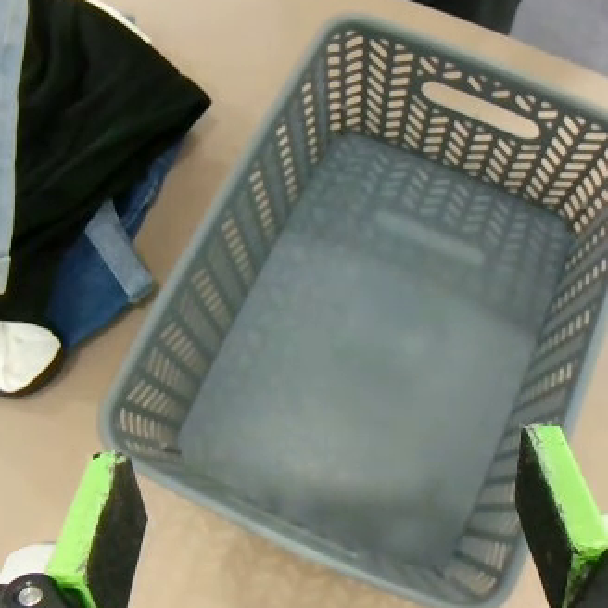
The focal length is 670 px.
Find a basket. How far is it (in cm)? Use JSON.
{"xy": [386, 297], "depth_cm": 47.1}
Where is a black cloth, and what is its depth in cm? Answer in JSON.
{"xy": [106, 102], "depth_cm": 42.0}
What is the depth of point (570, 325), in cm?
40.2
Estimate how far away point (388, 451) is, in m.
0.435
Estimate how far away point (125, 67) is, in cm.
43.2
